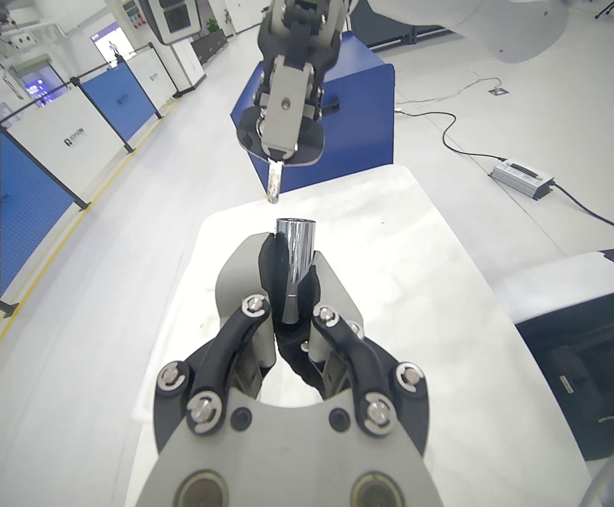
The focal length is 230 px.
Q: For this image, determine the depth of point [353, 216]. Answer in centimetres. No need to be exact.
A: 53 centimetres
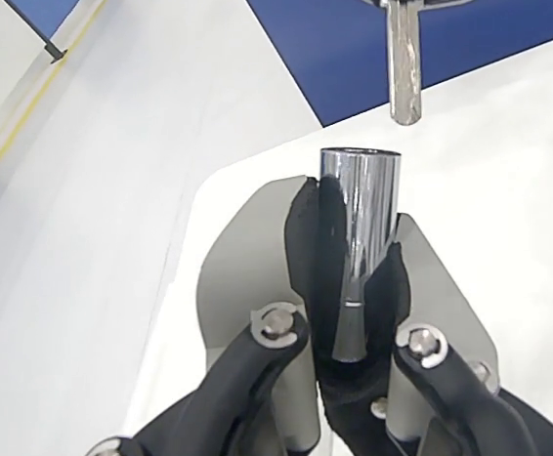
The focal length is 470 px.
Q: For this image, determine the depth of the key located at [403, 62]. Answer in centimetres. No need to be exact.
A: 11 centimetres
